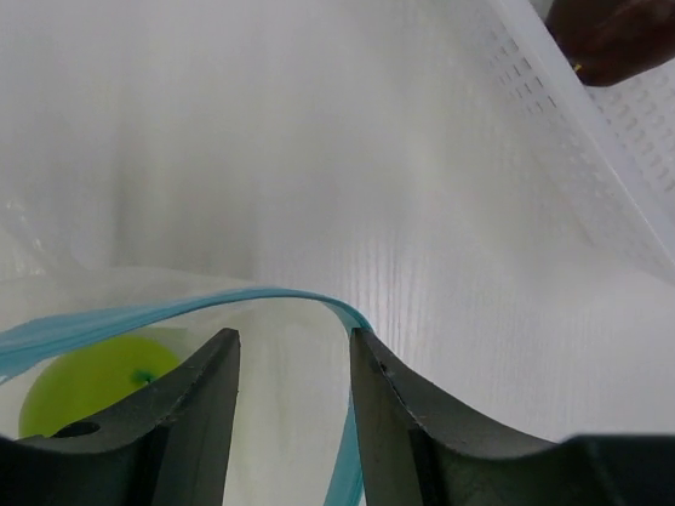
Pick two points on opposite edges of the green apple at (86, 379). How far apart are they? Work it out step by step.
Physical span ~ 8.5 cm
Opposite edges: (20, 413), (160, 343)
Span in the image = sqrt((160 - 20)**2 + (413 - 343)**2) = 157 px
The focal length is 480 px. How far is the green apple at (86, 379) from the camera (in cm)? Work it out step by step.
Distance = focal length * physical span / span in the image = 480 * 8.5 / 157 = 26.0 cm
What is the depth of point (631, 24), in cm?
23.3
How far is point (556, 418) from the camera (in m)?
0.307
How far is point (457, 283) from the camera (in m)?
0.297
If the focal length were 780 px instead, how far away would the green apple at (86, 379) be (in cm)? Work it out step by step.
Distance = focal length * physical span / span in the image = 780 * 8.5 / 157 = 42.2 cm
